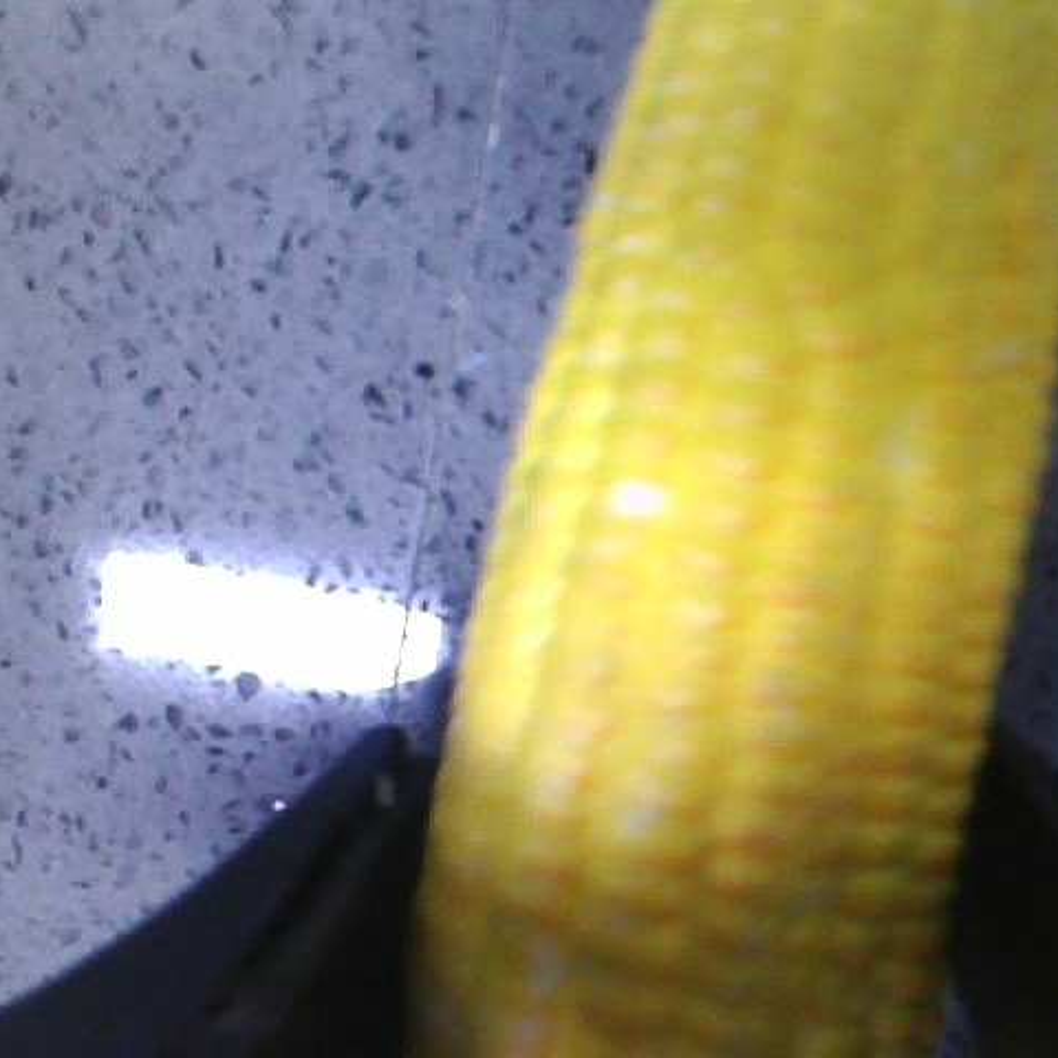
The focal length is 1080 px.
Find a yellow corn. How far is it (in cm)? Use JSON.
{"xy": [739, 627], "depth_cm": 8.4}
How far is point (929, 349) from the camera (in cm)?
8.7
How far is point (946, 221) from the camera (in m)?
0.087
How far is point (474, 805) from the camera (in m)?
0.093
